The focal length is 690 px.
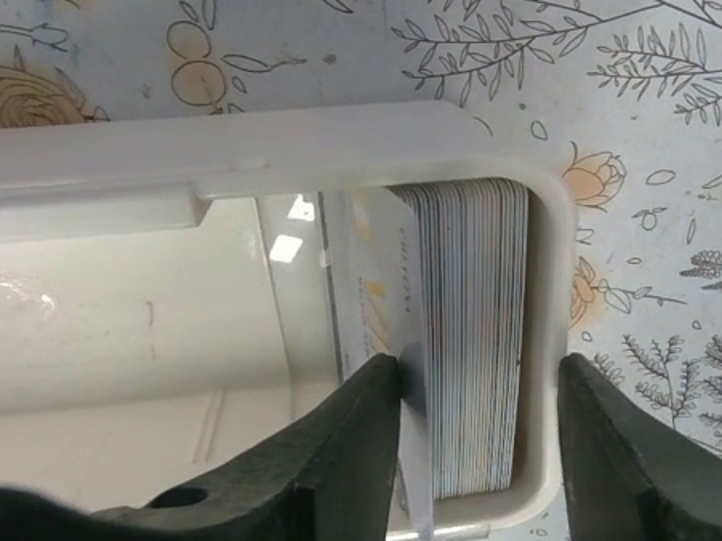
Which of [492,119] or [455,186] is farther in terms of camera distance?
[492,119]

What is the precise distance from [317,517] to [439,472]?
8.2 centimetres

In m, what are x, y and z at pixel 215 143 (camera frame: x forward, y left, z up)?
(0.146, 0.028, 0.025)

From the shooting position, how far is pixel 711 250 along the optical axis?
0.200 m

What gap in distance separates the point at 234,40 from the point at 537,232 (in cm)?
9.1

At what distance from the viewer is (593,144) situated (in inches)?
7.24

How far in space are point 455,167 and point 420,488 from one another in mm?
77

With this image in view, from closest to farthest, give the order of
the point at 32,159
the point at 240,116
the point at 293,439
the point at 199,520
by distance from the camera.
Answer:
the point at 199,520, the point at 293,439, the point at 32,159, the point at 240,116

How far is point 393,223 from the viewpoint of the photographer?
0.130m

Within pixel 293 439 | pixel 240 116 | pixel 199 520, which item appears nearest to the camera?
pixel 199 520

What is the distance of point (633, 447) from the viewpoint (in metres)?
0.086

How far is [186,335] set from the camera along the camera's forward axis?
0.681 ft

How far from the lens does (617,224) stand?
196 millimetres

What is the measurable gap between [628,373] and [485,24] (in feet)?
0.409

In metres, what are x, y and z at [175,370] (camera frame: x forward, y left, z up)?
(0.213, 0.053, -0.029)

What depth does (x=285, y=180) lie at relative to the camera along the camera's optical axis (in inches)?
4.81

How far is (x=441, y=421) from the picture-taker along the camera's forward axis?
14.3cm

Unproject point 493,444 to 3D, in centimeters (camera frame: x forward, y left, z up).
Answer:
(14.9, -2.9, -3.8)

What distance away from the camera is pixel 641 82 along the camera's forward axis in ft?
0.575

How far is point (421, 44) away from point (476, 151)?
0.062 meters

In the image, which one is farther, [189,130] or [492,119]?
[492,119]

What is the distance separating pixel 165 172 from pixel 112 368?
10.3 cm

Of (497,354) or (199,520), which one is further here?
(497,354)
